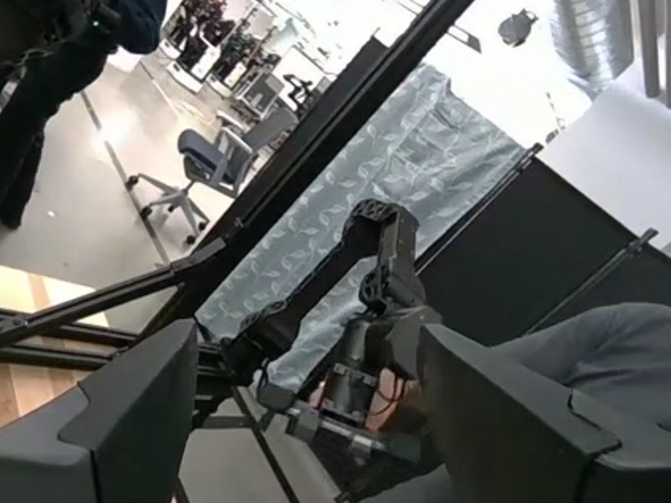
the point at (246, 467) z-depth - 2.28 metres.
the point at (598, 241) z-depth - 2.18 metres.
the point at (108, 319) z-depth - 0.81 metres.
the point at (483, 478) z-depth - 0.08 metres.
